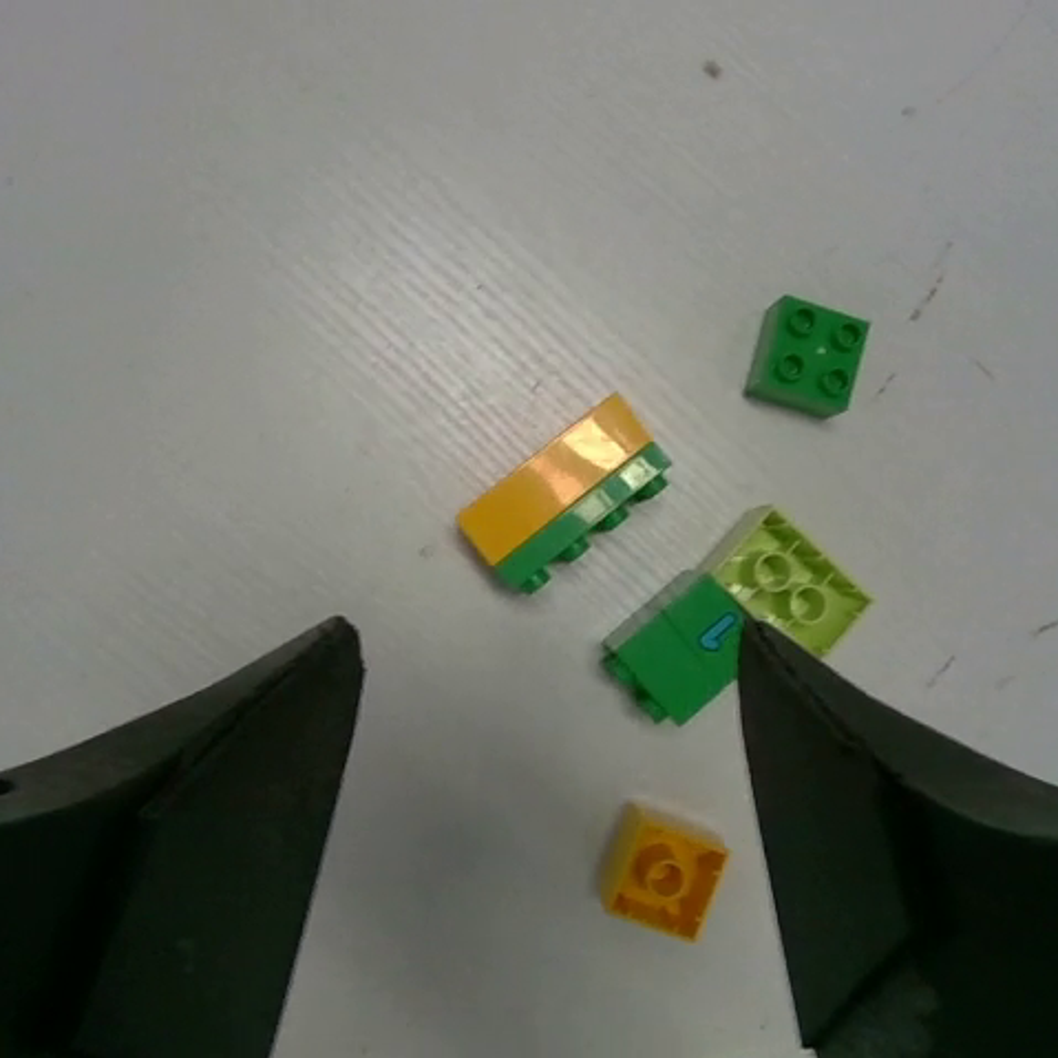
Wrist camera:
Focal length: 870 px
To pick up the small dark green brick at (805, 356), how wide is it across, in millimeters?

Somewhere near 35 millimeters.

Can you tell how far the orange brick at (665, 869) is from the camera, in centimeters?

I'd say 28.0 centimeters.

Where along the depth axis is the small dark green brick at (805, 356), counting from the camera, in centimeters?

I'd say 28.7 centimeters.

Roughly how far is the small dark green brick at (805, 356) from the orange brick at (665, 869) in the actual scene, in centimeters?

About 17.4 centimeters apart.

